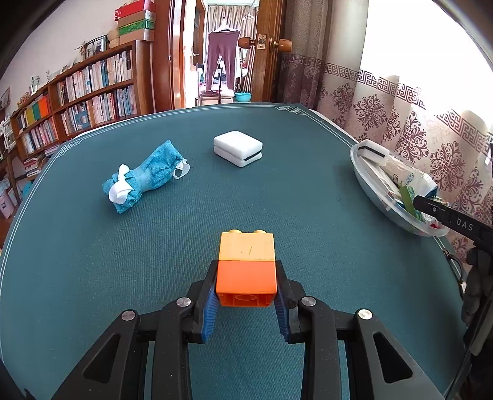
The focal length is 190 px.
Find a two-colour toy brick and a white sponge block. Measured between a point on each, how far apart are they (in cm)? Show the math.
Two-colour toy brick: at (246, 267), depth ≈ 9.9 cm
White sponge block: at (238, 148), depth ≈ 24.0 cm
Difference across the image ≈ 11.8 cm
Depth difference = 24.0 − 9.9 = 14.1 cm
Total distance = √(difference across the image² + depth difference²) = √(11.8² + 14.1²) = 18.4 cm
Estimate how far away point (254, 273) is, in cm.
9.7
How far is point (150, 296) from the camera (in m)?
0.132
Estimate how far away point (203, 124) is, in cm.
35.8
